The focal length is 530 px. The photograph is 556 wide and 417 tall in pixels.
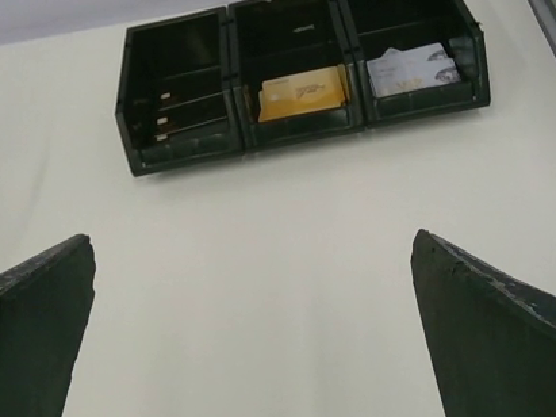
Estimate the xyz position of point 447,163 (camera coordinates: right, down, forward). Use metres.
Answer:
(0.162, -0.044, 0.510)

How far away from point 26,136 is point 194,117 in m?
0.226

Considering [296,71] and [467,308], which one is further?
[296,71]

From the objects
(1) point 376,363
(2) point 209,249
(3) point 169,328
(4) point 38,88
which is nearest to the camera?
(1) point 376,363

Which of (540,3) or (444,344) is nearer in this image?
(444,344)

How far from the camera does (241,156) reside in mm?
561

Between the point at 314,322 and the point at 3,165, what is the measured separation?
425 mm

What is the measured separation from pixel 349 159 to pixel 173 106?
21.7cm

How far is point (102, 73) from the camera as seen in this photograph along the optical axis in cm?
68.7

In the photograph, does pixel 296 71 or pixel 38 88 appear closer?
pixel 296 71

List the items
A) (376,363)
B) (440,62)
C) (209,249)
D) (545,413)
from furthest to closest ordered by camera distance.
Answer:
(440,62) → (209,249) → (376,363) → (545,413)

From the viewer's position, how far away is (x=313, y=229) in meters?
0.497

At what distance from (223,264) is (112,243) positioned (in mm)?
122

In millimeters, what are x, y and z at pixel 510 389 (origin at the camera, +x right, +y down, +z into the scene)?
(41, 32, 96)

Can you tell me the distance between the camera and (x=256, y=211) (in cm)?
51.9

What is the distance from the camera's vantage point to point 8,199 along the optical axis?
590mm

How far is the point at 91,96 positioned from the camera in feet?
2.179

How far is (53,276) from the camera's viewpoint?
11.7 centimetres

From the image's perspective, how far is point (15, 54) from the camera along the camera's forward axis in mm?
750

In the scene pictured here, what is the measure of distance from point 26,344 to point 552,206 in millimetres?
463

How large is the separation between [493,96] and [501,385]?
1.655 feet

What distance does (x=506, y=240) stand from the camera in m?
0.456

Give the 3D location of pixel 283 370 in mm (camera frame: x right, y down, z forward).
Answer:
(4, 128, 430)
